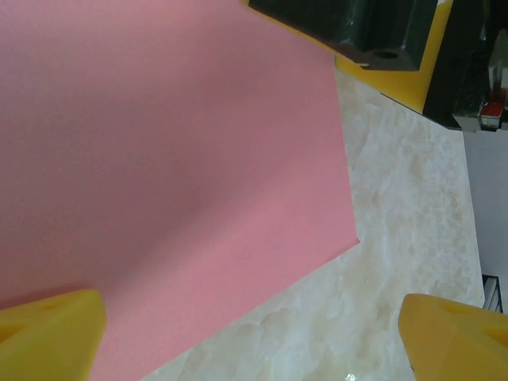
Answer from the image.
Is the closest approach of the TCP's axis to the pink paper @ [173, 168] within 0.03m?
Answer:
No
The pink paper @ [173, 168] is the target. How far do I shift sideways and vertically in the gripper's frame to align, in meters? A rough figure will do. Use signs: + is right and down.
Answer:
(-0.03, -0.03)
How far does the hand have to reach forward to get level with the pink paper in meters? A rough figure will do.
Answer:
0.04
